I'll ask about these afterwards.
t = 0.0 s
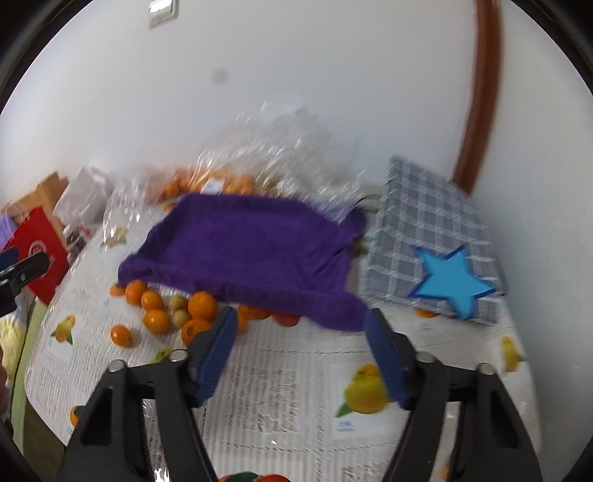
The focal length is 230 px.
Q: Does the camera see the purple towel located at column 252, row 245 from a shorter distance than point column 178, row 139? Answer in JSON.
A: {"estimate": true}
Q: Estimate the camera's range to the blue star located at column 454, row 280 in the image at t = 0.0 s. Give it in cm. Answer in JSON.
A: {"estimate_cm": 29.8}
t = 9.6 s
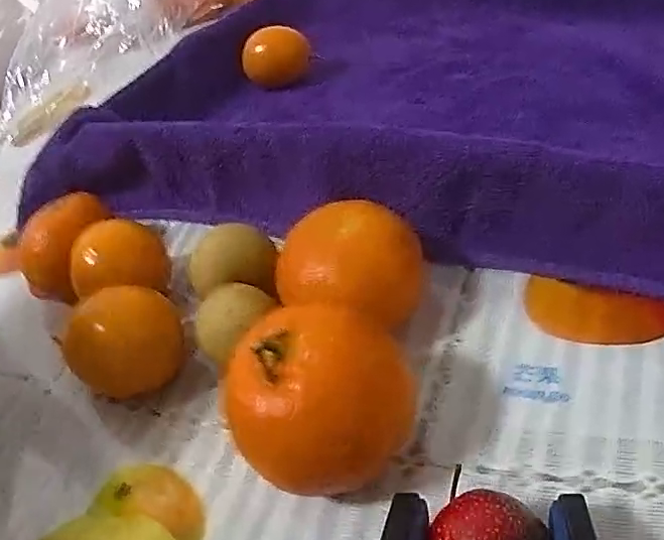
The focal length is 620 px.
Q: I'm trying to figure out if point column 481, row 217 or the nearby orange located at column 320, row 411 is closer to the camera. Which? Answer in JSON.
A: {"estimate": "nearby orange located at column 320, row 411"}
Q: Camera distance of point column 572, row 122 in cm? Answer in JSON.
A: {"estimate_cm": 21.8}
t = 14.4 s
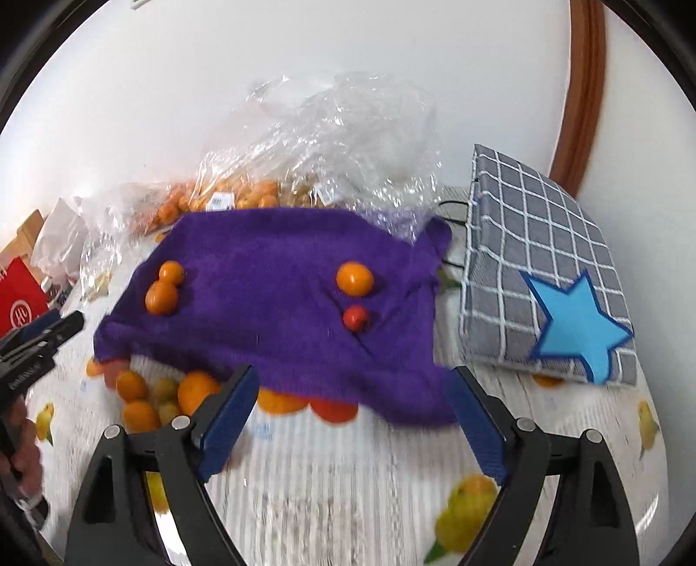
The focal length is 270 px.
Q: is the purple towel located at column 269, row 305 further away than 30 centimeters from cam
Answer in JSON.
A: {"estimate": false}
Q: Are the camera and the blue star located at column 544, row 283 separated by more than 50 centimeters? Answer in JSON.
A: {"estimate": false}
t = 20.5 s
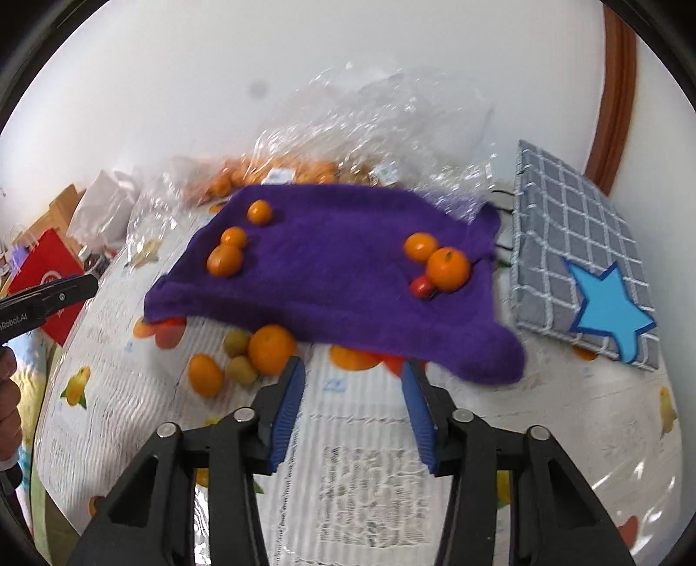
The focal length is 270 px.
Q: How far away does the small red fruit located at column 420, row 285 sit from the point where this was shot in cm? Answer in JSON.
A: {"estimate_cm": 23.8}
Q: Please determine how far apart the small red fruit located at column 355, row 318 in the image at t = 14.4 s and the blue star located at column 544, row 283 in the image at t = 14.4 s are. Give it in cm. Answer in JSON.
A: {"estimate_cm": 21.6}
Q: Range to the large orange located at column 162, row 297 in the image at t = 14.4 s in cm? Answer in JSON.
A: {"estimate_cm": 23.2}
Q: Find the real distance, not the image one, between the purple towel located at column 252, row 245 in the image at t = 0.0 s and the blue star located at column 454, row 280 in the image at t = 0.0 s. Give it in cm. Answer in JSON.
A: {"estimate_cm": 33.5}
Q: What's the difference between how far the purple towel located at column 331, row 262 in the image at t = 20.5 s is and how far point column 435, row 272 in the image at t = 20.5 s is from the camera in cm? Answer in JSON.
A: {"estimate_cm": 5.0}
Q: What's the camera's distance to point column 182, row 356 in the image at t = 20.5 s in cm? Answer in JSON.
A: {"estimate_cm": 22.3}
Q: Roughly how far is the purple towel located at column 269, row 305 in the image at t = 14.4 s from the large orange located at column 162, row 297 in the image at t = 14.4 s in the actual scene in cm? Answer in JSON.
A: {"estimate_cm": 12.3}
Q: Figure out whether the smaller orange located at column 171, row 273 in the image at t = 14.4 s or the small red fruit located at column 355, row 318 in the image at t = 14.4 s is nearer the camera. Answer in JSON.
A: {"estimate": "small red fruit"}
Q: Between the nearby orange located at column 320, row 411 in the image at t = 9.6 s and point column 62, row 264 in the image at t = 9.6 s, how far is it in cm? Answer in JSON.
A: {"estimate_cm": 13.4}
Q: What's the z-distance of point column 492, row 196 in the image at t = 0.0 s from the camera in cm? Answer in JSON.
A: {"estimate_cm": 41.3}
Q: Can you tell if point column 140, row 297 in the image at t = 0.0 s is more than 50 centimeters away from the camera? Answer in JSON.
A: {"estimate": false}
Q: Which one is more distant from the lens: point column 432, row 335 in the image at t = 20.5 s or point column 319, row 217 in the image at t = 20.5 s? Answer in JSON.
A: {"estimate": "point column 319, row 217 in the image at t = 20.5 s"}
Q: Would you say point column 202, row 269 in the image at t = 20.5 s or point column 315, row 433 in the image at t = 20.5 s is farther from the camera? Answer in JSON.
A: {"estimate": "point column 202, row 269 in the image at t = 20.5 s"}
